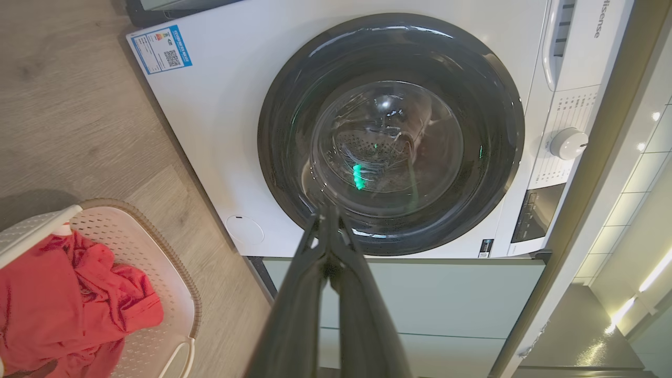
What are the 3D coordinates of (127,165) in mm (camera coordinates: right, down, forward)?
(-403, -32, 487)

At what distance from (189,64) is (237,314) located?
0.723 metres

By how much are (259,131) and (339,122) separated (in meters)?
0.154

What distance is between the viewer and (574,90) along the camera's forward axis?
381 mm

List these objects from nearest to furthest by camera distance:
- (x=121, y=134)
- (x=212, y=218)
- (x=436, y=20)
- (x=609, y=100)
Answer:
(x=436, y=20) < (x=609, y=100) < (x=121, y=134) < (x=212, y=218)

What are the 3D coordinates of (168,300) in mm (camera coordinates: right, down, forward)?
(-290, 207, 439)

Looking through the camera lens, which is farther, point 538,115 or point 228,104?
point 228,104

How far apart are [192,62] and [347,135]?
32.0 centimetres

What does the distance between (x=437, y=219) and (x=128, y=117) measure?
66.4cm

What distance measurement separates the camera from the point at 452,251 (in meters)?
0.632

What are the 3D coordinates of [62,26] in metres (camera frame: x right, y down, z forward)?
(-0.446, -0.255, 0.387)

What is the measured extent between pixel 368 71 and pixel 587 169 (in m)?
0.449

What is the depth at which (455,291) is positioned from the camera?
736 mm

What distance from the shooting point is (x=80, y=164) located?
0.408 meters

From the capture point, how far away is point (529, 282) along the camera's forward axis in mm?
663

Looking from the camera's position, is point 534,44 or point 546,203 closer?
point 534,44

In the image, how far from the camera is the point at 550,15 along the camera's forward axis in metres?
0.335

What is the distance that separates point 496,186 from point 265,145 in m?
0.439

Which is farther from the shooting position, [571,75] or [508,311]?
[508,311]

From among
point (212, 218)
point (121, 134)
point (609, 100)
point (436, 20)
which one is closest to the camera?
point (436, 20)

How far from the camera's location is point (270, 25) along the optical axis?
40.7 cm

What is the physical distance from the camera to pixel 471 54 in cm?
35.6

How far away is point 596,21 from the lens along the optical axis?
1.078 feet
